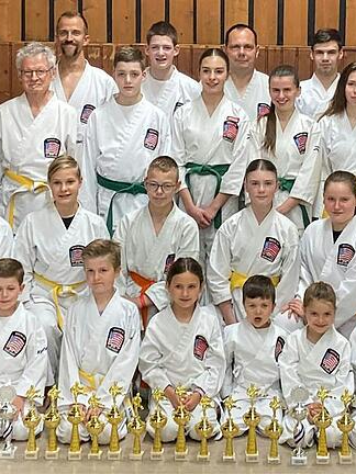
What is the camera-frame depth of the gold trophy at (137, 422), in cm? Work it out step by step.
Opposite edges: (137, 393), (136, 460)
Real size parallel to the image plane ≈ 28.7 cm
Size in the image = √((137 - 136)² + (460 - 393)²) = 67 px
Focal length ≈ 1070 px
Distance from the camera = focal length × real size / size in the image = 1070 × 28.7 / 67 = 458.3 cm
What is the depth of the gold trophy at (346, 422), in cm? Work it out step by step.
Opposite edges: (345, 390), (345, 464)
Real size parallel to the image plane ≈ 31.0 cm
Size in the image = 464 - 390 = 74 px
Distance from the camera = focal length × real size / size in the image = 1070 × 31.0 / 74 = 448.2 cm
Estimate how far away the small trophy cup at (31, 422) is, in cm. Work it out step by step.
Opposite edges: (32, 387), (32, 459)
Real size parallel to the image plane ≈ 30.8 cm
Size in the image = 459 - 387 = 72 px
Distance from the camera = focal length × real size / size in the image = 1070 × 30.8 / 72 = 457.7 cm
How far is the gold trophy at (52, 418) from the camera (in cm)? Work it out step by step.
Opposite edges: (52, 387), (52, 459)
Real size parallel to the image plane ≈ 30.7 cm
Size in the image = 459 - 387 = 72 px
Distance from the camera = focal length × real size / size in the image = 1070 × 30.7 / 72 = 456.2 cm
